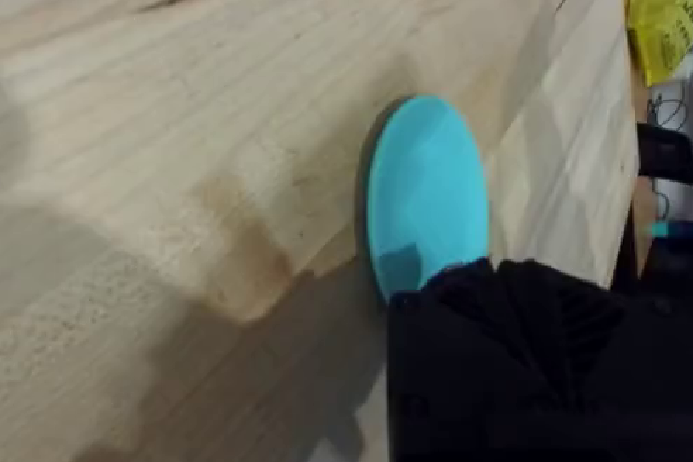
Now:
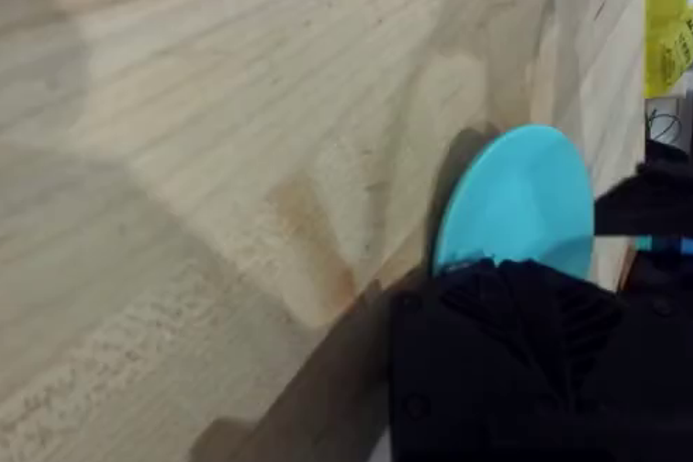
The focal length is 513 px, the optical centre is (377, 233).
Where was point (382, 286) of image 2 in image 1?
[320, 270]
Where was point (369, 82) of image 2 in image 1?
[290, 89]
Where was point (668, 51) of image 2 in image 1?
[666, 36]
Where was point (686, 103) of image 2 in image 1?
[691, 86]
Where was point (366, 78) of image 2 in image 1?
[287, 86]
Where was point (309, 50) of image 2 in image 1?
[223, 66]
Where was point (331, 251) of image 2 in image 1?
[261, 239]
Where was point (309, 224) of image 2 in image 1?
[235, 215]
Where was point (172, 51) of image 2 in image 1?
[88, 77]
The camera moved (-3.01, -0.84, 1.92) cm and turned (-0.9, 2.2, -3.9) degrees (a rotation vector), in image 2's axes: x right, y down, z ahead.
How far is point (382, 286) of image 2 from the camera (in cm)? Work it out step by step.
Match in image 1: (320, 270)
Lens distortion: small
Corrected for the turn = (320, 270) rotated by (0.9, -2.2, 3.9) degrees = (298, 257)
Shift in x = 298 - 382 = -84 px
Pixels from centre = 298 - 377 = -79 px
Depth = (focal length * move right - pixels from centre * move ahead) / shift = (513 * (-3.01) - (-79) * 1.92) / (-84) = (-1544.13 - (-151.68)) / (-84) = -1392.45 / (-84) = 16.6 cm
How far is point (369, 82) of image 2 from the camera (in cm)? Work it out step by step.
Match in image 1: (290, 89)
Lens distortion: small
Corrected for the turn = (290, 89) rotated by (0.9, -2.2, 3.9) degrees = (280, 73)
Shift in x = 280 - 369 = -89 px
Pixels from centre = 280 - 377 = -97 px
Depth = (focal length * move right - pixels from centre * move ahead) / shift = (513 * (-3.01) - (-97) * 1.92) / (-89) = (-1544.13 - (-186.24)) / (-89) = -1357.89 / (-89) = 15.3 cm
